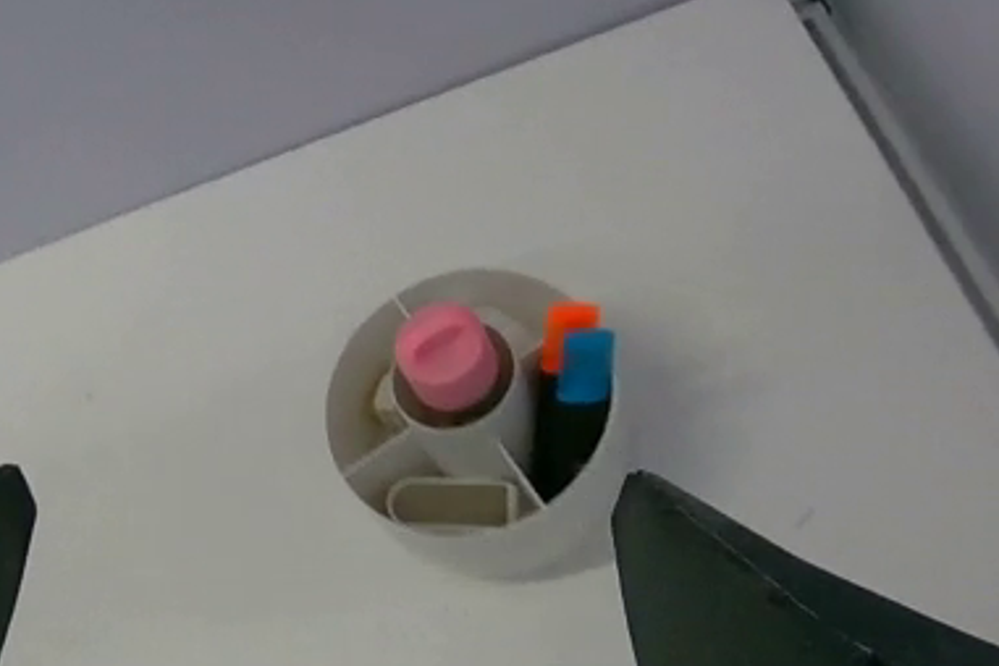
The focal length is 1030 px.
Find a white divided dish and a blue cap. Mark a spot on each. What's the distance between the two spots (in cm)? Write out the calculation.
White divided dish: pixel (452, 494), depth: about 50.1 cm
Blue cap: pixel (586, 355), depth: about 48.5 cm
Gap across the image: about 9.1 cm
Depth gap = 50.1 - 48.5 = 1.6 cm
Distance = sqrt(gap across the image^2 + depth gap^2) = sqrt(9.1^2 + 1.6^2) = 9.2 cm
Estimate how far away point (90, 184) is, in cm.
74.5
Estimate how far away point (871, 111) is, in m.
0.616
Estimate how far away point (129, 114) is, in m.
0.697
